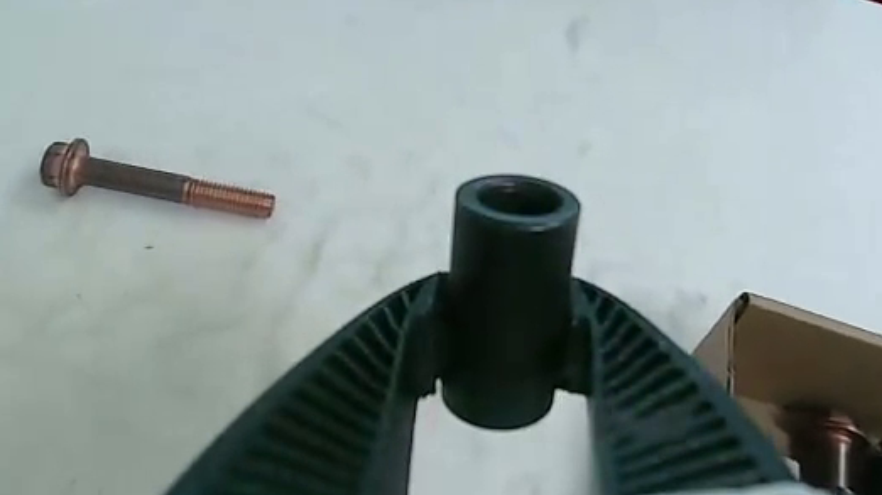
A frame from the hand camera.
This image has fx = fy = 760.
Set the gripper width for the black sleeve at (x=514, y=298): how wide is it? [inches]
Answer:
Around 0.8 in
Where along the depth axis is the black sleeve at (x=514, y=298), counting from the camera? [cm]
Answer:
Around 12.0 cm
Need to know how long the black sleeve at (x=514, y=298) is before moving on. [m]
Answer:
Around 0.043 m
